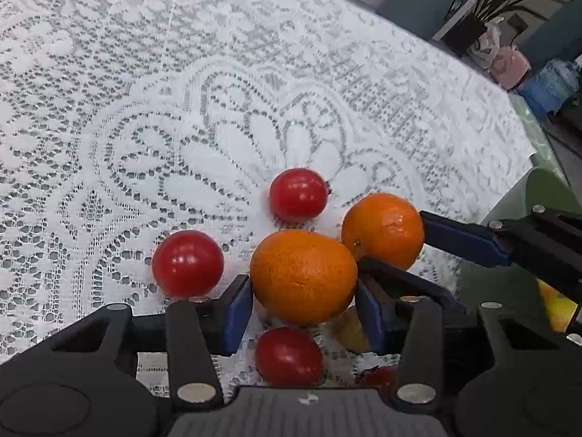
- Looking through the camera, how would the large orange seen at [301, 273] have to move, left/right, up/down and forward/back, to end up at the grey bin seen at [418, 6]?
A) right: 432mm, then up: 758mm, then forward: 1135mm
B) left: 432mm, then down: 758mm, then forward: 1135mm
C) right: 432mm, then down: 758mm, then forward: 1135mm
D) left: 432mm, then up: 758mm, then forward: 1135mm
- A)
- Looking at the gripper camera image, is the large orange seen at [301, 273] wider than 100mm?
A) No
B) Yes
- A)
